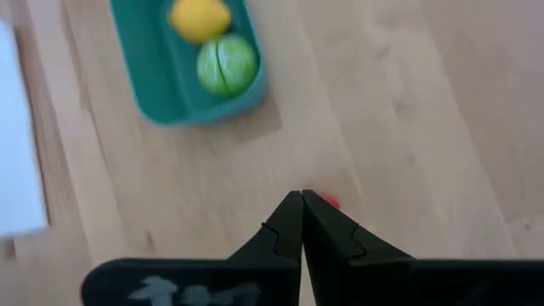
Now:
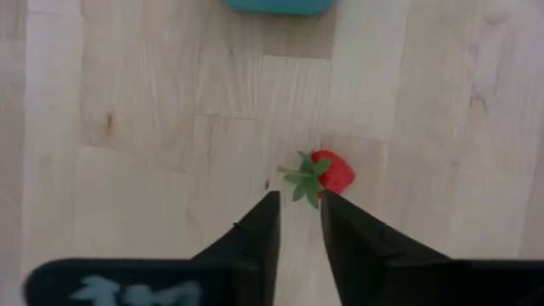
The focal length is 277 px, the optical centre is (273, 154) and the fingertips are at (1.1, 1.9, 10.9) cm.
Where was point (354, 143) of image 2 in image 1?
[327, 177]
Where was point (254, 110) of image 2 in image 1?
[245, 185]
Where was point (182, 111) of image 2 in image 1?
[197, 211]
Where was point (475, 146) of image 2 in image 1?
[418, 141]
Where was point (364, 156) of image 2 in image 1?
[339, 184]
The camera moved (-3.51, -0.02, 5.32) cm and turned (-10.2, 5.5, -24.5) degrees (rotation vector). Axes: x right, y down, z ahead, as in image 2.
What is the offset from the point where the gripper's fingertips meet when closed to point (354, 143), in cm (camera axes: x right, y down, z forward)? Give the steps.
In image 1: (327, 177)
Lens distortion: small
Without the rotation = (327, 177) rotated by (10.2, -5.5, 24.5) degrees = (297, 143)
Parallax in x = 297 - 354 = -57 px
Pixels from centre = 297 - 273 = 24 px
Depth = (focal length * move right - pixels from centre * move ahead) / parallax = (277 * (-3.51) - 24 * 5.32) / (-57) = (-972.27 - 127.68) / (-57) = -1099.95 / (-57) = 19.3 cm
Right of the camera = (x - centre x) * depth / focal length = (354 - 273) * 19.3 / 277 = 5.6 cm
Down from the camera = (y - centre y) * depth / focal length = (143 - 154) * 19.3 / 277 = -0.8 cm
From the fingertips = (right, down, depth) - fingertips = (5.6, -0.8, 19.3) - (1.1, 1.9, 10.9) = (4.5, -2.7, 8.4) cm
Between the fingers? no
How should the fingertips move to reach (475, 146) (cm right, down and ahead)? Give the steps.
In image 1: (418, 141)
Lens distortion: small
Without the rotation = (418, 141) rotated by (10.2, -5.5, 24.5) degrees = (390, 148)
Parallax in x = 390 - 475 = -85 px
Pixels from centre = 390 - 273 = 117 px
Depth = (focal length * move right - pixels from centre * move ahead) / parallax = (277 * (-3.51) - 117 * 5.32) / (-85) = (-972.27 - 622.44) / (-85) = -1594.71 / (-85) = 18.8 cm
Right of the camera: about 13.9 cm
Down from the camera: about -0.5 cm
From the fingertips = (right, down, depth) - fingertips = (13.9, -0.5, 18.8) - (1.1, 1.9, 10.9) = (12.8, -2.4, 7.9) cm
Between the fingers? no
